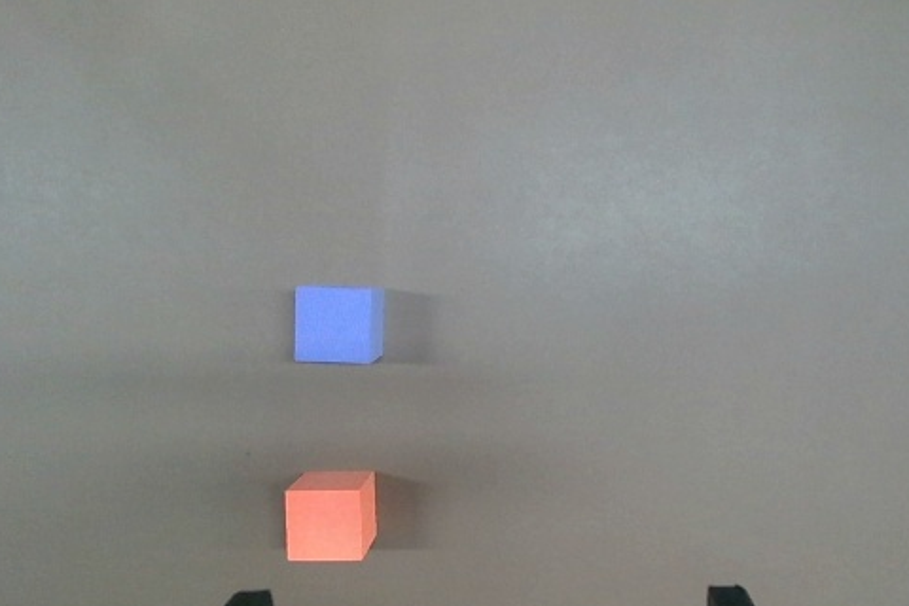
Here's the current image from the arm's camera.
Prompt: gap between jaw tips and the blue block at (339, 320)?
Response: 17.6 inches.

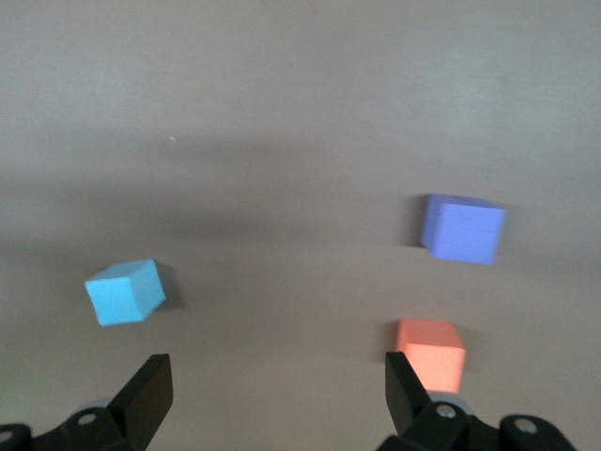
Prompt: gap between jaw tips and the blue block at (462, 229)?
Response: 10.8 inches.

